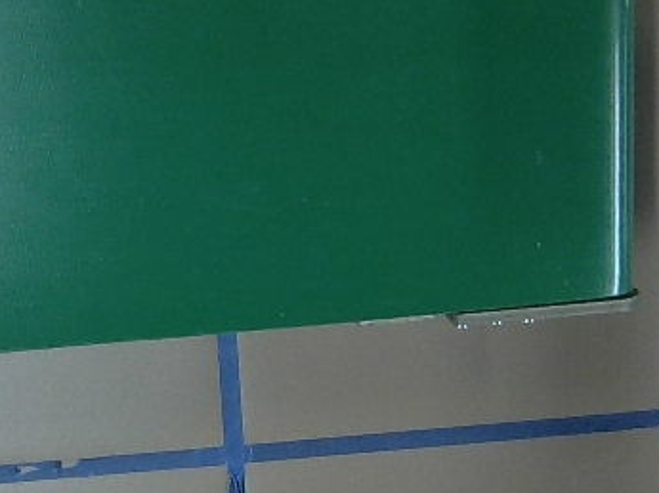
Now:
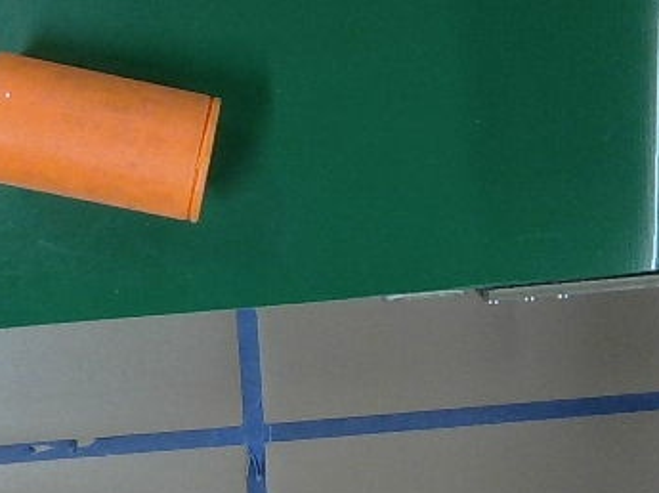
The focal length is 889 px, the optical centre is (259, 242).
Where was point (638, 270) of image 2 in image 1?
[602, 295]
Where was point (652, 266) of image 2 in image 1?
[614, 292]
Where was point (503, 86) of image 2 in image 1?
[469, 122]
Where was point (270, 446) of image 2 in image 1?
[249, 466]
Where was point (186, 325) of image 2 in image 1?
[168, 349]
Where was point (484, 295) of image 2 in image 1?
[454, 320]
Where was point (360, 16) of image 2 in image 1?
[333, 55]
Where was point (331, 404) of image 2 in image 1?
[309, 425]
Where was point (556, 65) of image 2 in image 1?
[520, 102]
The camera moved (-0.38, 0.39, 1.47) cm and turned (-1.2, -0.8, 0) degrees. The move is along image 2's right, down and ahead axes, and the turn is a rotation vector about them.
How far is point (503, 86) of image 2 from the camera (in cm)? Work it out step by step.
In image 1: (469, 122)
Lens distortion: small
Corrected for the turn = (469, 122) rotated by (1.2, 0.8, 0) degrees = (483, 103)
Parallax in x = 483 - 503 = -20 px
Pixels from centre = 483 - 259 = 224 px
Depth = (focal length * move right - pixels from centre * move ahead) / parallax = (889 * (-0.38) - 224 * 1.47) / (-20) = (-337.82 - 329.28) / (-20) = -667.1 / (-20) = 33.4 cm
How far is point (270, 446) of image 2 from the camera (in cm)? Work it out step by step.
In image 1: (249, 466)
Lens distortion: small
Corrected for the turn = (249, 466) rotated by (1.2, 0.8, 0) degrees = (261, 446)
Parallax in x = 261 - 270 = -9 px, too small to triangulate
Depth by eye ≈ 44.3 cm
